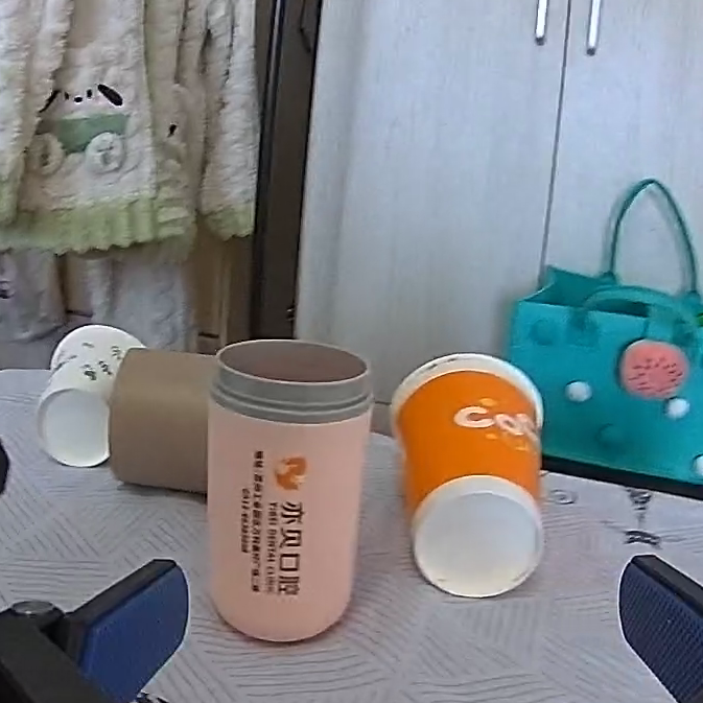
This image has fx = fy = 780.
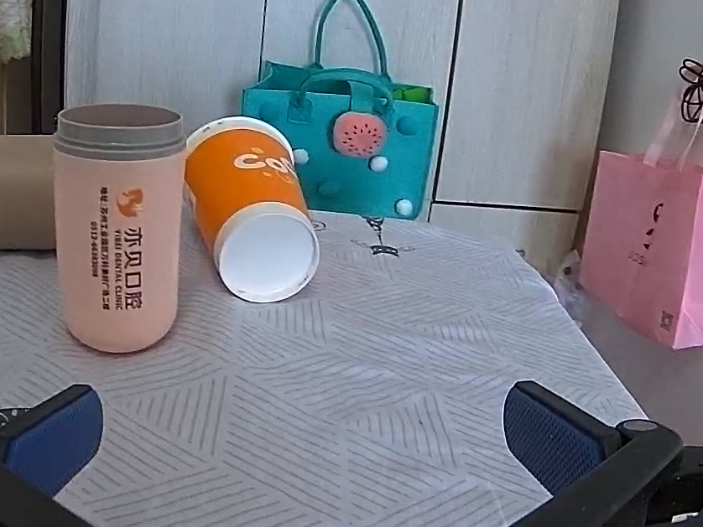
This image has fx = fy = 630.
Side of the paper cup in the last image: left.
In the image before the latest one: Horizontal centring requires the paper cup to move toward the left.
